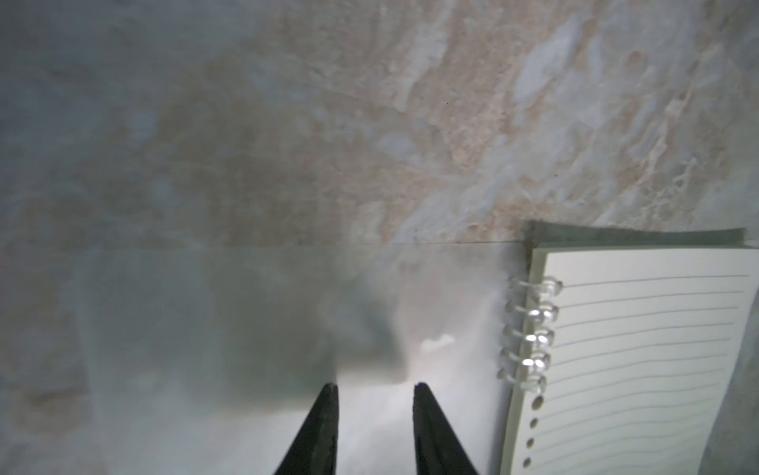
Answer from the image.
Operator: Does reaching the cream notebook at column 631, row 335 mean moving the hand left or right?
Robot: Right.
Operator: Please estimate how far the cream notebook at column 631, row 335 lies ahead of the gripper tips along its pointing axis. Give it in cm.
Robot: About 3.4cm.
